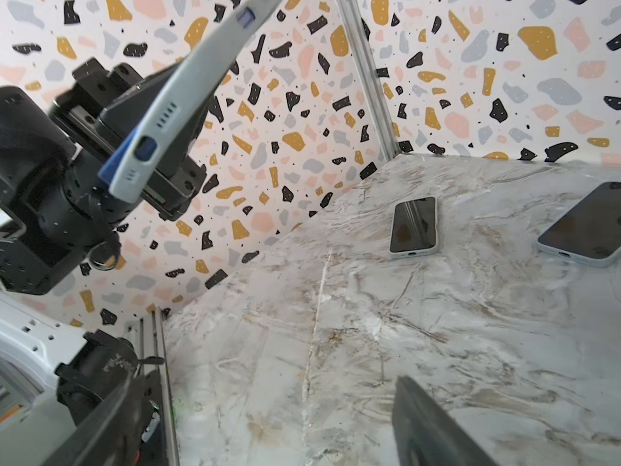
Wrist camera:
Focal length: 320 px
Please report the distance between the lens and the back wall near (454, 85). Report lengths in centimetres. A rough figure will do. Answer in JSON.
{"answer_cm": 68}
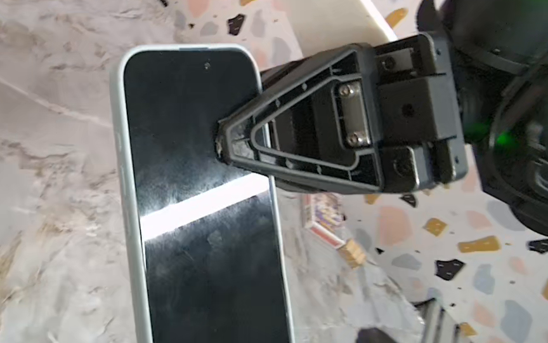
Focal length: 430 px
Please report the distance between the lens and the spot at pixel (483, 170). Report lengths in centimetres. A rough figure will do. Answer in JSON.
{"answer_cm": 30}
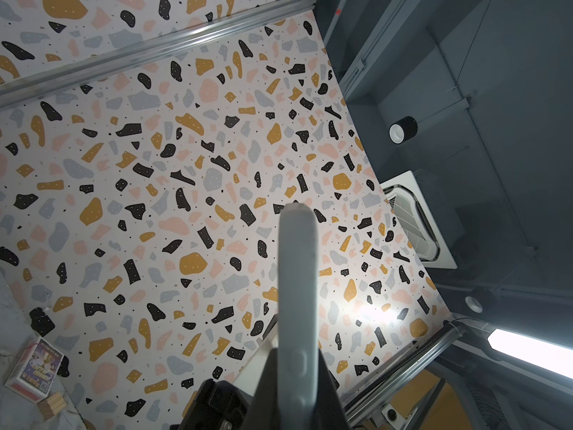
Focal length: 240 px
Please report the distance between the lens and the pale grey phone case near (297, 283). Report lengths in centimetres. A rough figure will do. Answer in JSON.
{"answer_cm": 6}
